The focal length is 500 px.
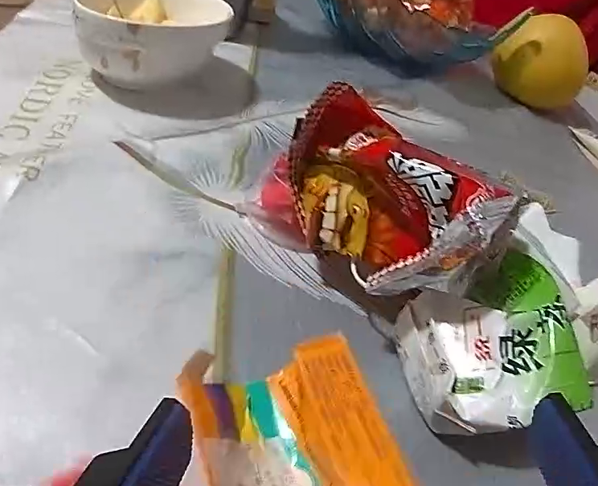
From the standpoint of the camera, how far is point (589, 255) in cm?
34.7

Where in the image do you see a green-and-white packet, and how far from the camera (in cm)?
[499, 360], 18.0 cm

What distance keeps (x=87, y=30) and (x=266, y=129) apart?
137mm

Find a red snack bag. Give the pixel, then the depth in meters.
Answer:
[395, 207], 0.199 meters

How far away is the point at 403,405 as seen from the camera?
0.664 feet

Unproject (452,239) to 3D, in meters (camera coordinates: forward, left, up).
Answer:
(0.173, -0.055, 0.001)

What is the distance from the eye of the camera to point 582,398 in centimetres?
17.1

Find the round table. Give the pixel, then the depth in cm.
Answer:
(1, 279), 18.8 cm

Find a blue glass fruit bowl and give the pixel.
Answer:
[403, 14]

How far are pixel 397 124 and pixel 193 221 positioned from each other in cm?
21.7

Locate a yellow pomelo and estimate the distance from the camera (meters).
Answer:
(539, 63), 0.512 meters

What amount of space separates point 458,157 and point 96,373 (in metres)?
0.321

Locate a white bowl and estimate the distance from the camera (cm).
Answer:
(153,30), 27.0 cm

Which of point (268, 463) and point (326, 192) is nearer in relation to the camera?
point (268, 463)

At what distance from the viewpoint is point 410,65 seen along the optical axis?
490mm

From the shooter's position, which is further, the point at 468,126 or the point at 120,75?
the point at 468,126

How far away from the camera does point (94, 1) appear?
0.311m

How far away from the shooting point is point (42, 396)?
15.9 centimetres

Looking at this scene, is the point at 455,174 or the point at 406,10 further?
the point at 406,10

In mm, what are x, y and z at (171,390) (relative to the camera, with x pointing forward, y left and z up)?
(178, 49, -55)

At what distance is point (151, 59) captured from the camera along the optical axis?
0.287 meters

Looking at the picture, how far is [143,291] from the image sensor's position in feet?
0.680
